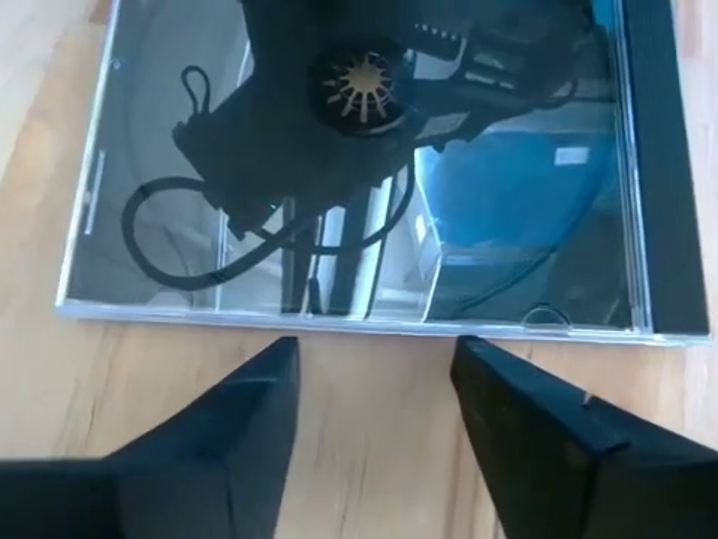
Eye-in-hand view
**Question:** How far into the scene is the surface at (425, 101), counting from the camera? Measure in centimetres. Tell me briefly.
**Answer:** Approximately 11.5 cm.

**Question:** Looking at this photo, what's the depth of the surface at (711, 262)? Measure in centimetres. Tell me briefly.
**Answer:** About 10.8 cm.

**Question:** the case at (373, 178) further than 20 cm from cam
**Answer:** No.

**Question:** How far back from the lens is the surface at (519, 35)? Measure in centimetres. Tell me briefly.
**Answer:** Depth: 11.9 cm.

